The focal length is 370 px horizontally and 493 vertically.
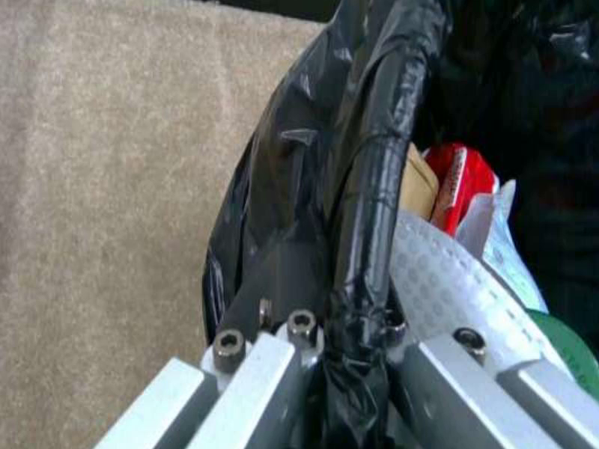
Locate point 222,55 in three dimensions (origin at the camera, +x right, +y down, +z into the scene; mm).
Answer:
(-121, -200, 576)

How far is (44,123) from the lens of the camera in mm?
445

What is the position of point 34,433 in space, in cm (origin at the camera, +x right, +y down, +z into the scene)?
(-25.1, 14.9, 33.3)

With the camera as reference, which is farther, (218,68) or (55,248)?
(218,68)

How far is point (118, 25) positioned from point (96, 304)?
324mm

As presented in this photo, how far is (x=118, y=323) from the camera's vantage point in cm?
39.0

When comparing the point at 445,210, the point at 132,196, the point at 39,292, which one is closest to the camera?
the point at 445,210

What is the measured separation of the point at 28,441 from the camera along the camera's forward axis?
1.081 feet

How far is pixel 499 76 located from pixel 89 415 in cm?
40.5

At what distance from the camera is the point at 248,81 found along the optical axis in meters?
0.57

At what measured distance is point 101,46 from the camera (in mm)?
511

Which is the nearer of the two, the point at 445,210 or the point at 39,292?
the point at 445,210

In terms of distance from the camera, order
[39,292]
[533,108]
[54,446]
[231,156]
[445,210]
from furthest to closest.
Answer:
[231,156] > [39,292] > [54,446] > [533,108] > [445,210]

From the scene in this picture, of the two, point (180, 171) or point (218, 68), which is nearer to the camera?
point (180, 171)

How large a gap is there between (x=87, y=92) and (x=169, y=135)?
11.4cm

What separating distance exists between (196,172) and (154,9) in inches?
9.17

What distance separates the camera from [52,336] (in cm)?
36.6

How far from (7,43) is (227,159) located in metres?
0.31

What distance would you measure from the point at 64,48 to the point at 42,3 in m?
0.07

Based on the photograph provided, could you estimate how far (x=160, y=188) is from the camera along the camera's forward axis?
462mm

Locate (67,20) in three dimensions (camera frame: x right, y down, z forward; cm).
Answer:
(-32.9, -21.8, 50.9)

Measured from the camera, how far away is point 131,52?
0.52 meters

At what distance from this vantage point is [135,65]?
51.8 cm
